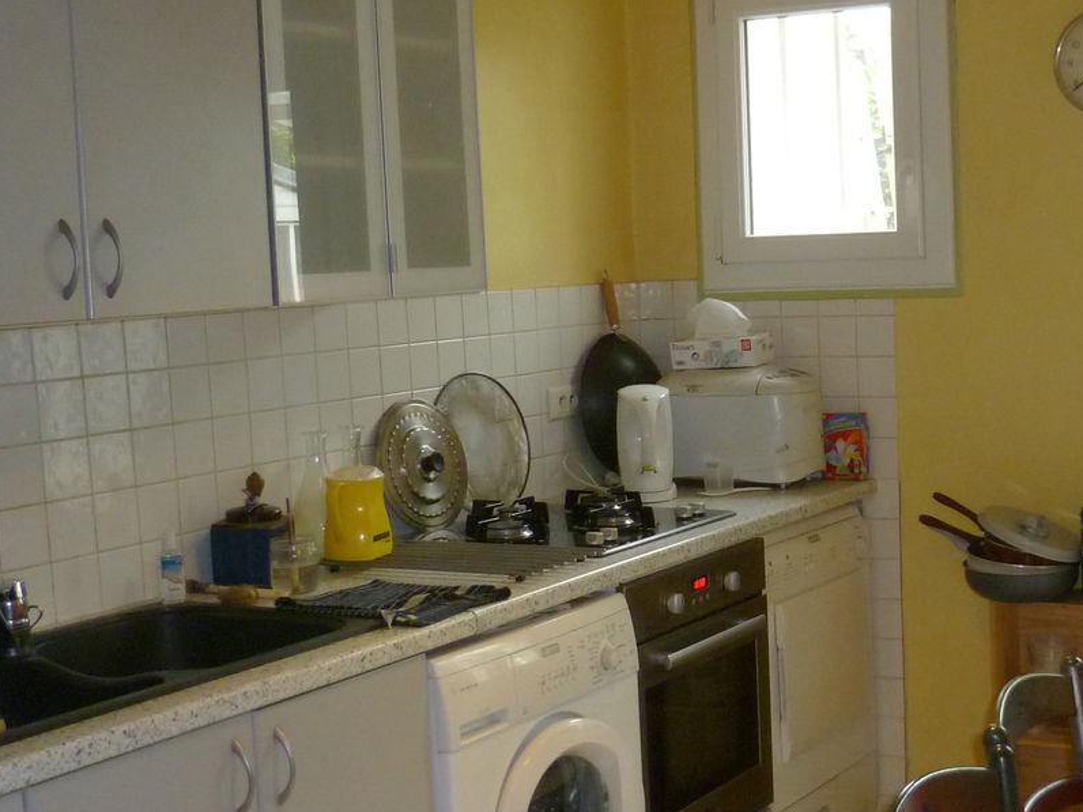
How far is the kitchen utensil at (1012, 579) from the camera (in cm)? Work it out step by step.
Endpoints: (963, 576), (1076, 584)
True size ≈ 25.9 cm
Size in pixels = √((1076 - 963)² + (584 - 576)²) = 113 px
Focal length ≈ 1760 px
Depth = focal length × true size / size in pixels = 1760 × 25.9 / 113 = 403.4 cm
